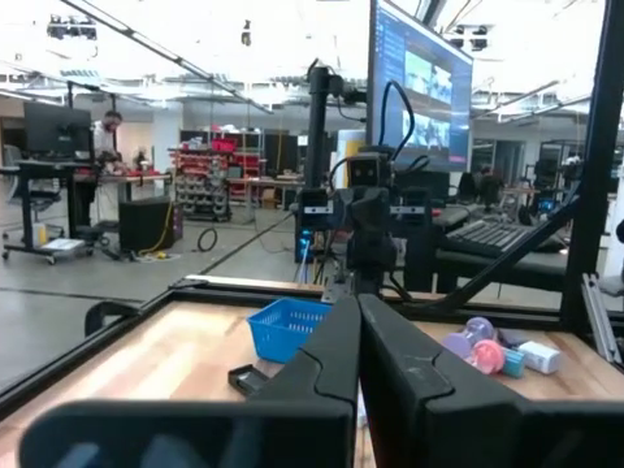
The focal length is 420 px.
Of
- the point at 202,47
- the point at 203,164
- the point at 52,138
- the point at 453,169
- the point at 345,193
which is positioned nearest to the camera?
the point at 345,193

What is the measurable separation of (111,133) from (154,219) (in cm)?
144.3

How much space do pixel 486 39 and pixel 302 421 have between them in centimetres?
537.0

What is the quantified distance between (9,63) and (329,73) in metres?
5.33

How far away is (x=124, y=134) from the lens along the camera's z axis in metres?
5.35

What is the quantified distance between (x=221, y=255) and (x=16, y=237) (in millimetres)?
2127

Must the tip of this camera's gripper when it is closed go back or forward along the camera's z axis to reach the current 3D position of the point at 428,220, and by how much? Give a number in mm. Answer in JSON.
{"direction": "forward", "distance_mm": 480}

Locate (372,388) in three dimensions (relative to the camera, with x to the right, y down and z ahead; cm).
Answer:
(1.2, 3.2, 8.6)

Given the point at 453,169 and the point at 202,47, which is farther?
the point at 202,47

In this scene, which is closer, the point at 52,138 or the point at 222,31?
the point at 52,138

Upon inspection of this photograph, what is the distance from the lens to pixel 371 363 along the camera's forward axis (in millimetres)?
85

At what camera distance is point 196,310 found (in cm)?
75.1

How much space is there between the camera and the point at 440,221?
1050mm

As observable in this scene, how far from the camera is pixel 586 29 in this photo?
4.42 metres

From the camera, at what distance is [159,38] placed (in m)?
4.88

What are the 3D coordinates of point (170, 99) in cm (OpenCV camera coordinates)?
(-174.6, -166.6, 524.3)

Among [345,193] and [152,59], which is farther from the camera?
[152,59]

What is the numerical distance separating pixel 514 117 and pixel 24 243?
5325mm

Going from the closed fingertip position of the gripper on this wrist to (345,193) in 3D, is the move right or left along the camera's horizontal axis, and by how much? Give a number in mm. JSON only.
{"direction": "right", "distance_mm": 35}

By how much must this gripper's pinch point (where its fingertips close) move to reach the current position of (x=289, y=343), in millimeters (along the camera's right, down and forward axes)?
(-42, 124, 442)

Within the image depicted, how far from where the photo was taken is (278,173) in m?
5.53

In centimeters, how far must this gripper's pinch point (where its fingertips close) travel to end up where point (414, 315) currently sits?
67.5

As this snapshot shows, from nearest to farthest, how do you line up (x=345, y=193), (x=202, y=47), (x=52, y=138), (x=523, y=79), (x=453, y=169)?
(x=345, y=193) → (x=453, y=169) → (x=52, y=138) → (x=523, y=79) → (x=202, y=47)

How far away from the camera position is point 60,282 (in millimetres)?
3485

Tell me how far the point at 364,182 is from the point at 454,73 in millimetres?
996

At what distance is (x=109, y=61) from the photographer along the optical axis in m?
5.04

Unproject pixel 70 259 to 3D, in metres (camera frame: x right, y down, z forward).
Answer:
(-2.369, 0.250, 4.151)
